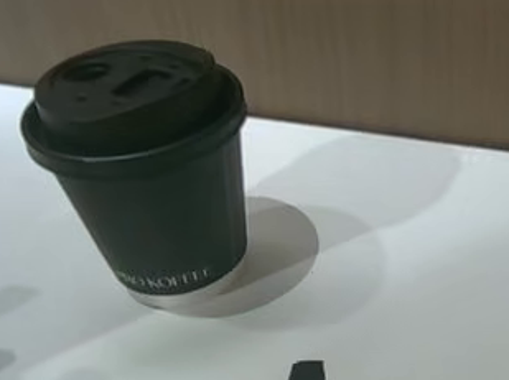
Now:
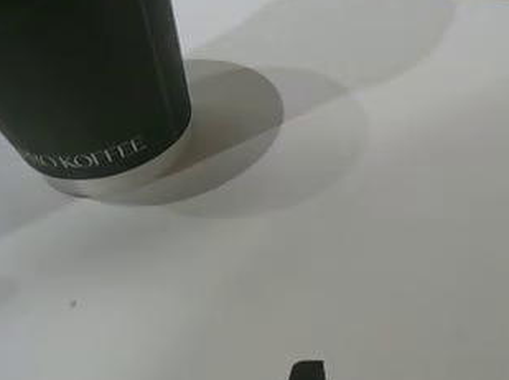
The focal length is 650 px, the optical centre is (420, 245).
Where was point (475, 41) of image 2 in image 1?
[475, 190]
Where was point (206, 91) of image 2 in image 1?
[258, 224]
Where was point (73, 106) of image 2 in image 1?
[166, 243]
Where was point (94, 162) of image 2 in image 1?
[173, 283]
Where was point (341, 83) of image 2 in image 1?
[366, 221]
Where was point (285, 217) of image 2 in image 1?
[317, 332]
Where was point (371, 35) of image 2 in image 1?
[392, 181]
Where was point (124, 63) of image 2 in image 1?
[207, 213]
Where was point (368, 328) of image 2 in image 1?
out of view
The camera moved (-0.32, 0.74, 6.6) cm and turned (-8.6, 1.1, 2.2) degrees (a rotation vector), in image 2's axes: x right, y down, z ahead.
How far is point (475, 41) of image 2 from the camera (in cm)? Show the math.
In image 1: (475, 190)
Lens distortion: small
With the camera's turn undone = (475, 190) rotated by (8.6, -1.1, -2.2) degrees = (460, 88)
Parallax in y = 88 - 41 = 47 px
Pixels from centre = 88 - 245 = -157 px
Depth = (focal length * move down - pixels from centre * move ahead) / parallax = (650 * 0.74 - (-157) * 6.6) / 47 = (481 - (-1036.2)) / 47 = 1517.2 / 47 = 32.3 cm
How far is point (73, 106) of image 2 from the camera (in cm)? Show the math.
In image 1: (166, 243)
Lens distortion: small
With the camera's turn undone = (166, 243) rotated by (8.6, -1.1, -2.2) degrees = (147, 155)
Parallax in x = 147 - 73 = 74 px
Pixels from centre = 147 - 420 = -273 px
Depth = (focal length * move right - pixels from centre * move ahead) / parallax = (650 * (-0.32) - (-273) * 6.6) / 74 = (-208 - (-1801.8)) / 74 = 1593.8 / 74 = 21.5 cm
